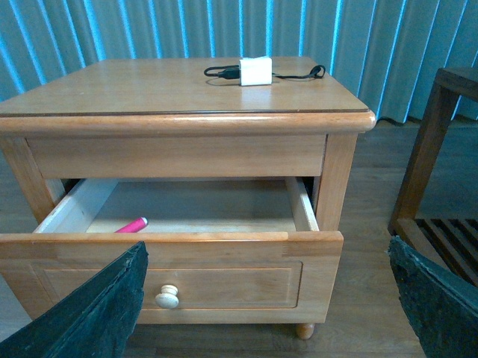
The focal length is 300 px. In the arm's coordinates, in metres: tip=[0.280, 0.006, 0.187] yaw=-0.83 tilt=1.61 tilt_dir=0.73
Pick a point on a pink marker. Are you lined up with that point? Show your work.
Pink marker: pixel (131, 224)
Going straight down, the gripper lands at: (262, 325)
Offset right in the image ≈ -0.189 m
Offset up in the image ≈ 0.311 m
Image right, in the arm's axes = (cos(yaw), sin(yaw)) = (cos(-0.83), sin(-0.83)) = (0.675, -0.738)
Image up, in the arm's axes = (-sin(yaw), cos(yaw)) = (0.738, 0.675)
Move = offset right × image right + offset up × image up = -0.189 × (0.675, -0.738) + 0.311 × (0.738, 0.675) = (0.102, 0.349) m
New position = tip + move = (0.280, 0.006) + (0.102, 0.349) = (0.382, 0.355) m
Length of the move = √(0.102² + 0.349²) = 0.364 m
Lined up (within 0.02 m)? 0.364 ≥ 0.02, so no
